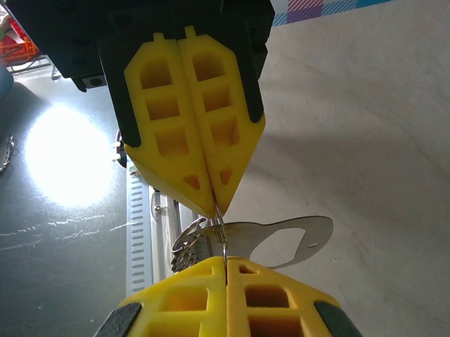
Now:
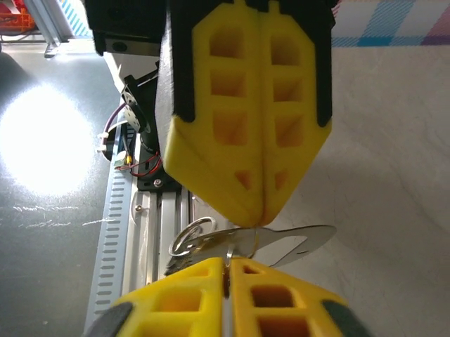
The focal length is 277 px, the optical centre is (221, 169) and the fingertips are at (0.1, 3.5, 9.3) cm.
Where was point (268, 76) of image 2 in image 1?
[196, 92]
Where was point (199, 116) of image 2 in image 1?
[144, 140]
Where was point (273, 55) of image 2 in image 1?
[203, 70]
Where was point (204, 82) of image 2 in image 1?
[142, 112]
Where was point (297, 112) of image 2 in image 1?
[229, 116]
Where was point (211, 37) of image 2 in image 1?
[142, 73]
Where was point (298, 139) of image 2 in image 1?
[236, 138]
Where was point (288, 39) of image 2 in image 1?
[210, 54]
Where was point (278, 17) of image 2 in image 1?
[195, 39]
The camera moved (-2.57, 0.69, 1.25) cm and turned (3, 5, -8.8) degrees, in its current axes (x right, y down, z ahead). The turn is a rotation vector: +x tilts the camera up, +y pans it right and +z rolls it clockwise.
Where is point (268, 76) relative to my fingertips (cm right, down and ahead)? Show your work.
Match in image 1: (196, 92)
Lens distortion: small
Without the rotation = (196, 92) rotated by (-3, -5, 8.8) degrees = (183, 102)
Parallax in x = 183 − 268 = -85 px
Pixels from centre = 183 − 221 = -38 px
Depth = (focal length × move right − pixels from centre × move ahead) ÷ parallax = (277 × (-2.57) − (-38) × 1.25) ÷ (-85) = (-711.89 − (-47.5)) ÷ (-85) = -664.39 ÷ (-85) = 7.8 cm
Right of the camera = (x − centre x) × depth ÷ focal length = (268 − 221) × 7.8 ÷ 277 = 1.3 cm
Down from the camera = (y − centre y) × depth ÷ focal length = (76 − 169) × 7.8 ÷ 277 = -2.6 cm
From the fingertips = (right, down, depth) − fingertips = (1.3, -2.6, 7.8) − (0.1, 3.5, 9.3) = (1.2, -6.1, -1.5) cm
Would the fingertips close on that exact spot? no
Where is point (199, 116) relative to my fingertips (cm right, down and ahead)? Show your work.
Match in image 1: (144, 140)
Lens distortion: small
Without the rotation = (144, 140) rotated by (-3, -5, 8.8) degrees = (122, 140)
Parallax in x = 122 − 199 = -77 px
Pixels from centre = 122 − 221 = -99 px
Depth = (focal length × move right − pixels from centre × move ahead) ÷ parallax = (277 × (-2.57) − (-99) × 1.25) ÷ (-77) = (-711.89 − (-123.75)) ÷ (-77) = -588.14 ÷ (-77) = 7.6 cm
Right of the camera = (x − centre x) × depth ÷ focal length = (199 − 221) × 7.6 ÷ 277 = -0.6 cm
Down from the camera = (y − centre y) × depth ÷ focal length = (116 − 169) × 7.6 ÷ 277 = -1.5 cm
From the fingertips = (right, down, depth) − fingertips = (-0.6, -1.5, 7.6) − (0.1, 3.5, 9.3) = (-0.7, -5.0, -1.7) cm
Would the fingertips close on that exact spot? no
